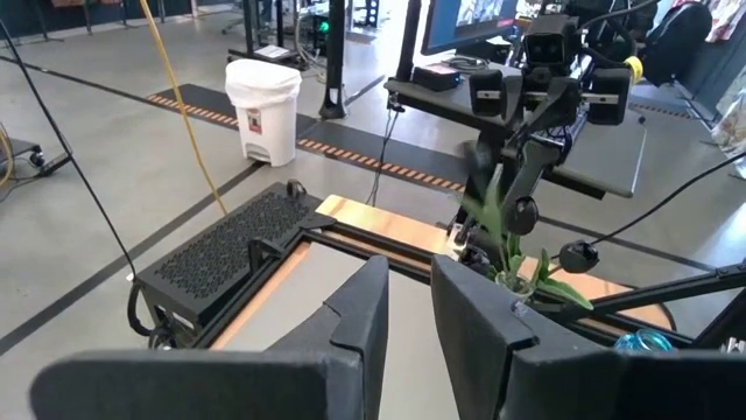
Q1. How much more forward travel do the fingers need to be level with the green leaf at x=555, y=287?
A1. 0.302 m

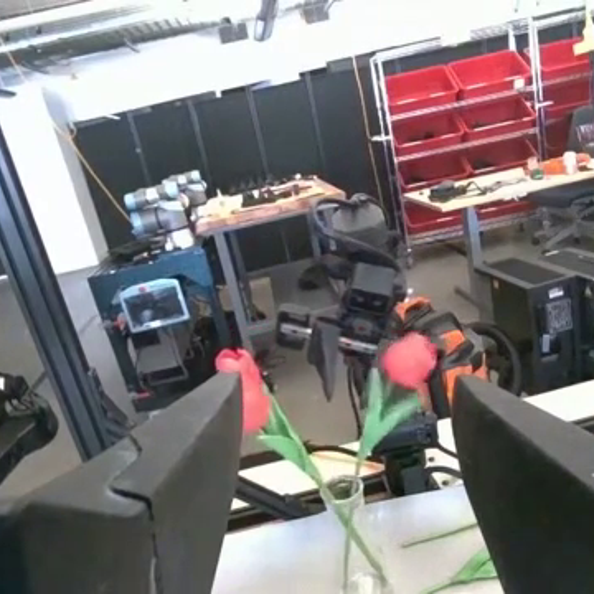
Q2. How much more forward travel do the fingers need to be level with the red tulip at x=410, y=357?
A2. 0.393 m

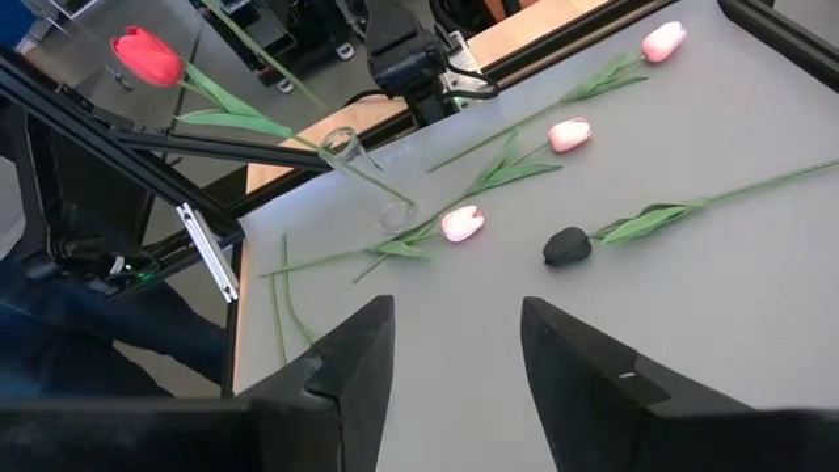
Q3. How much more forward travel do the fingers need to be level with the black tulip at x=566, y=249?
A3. 0.281 m

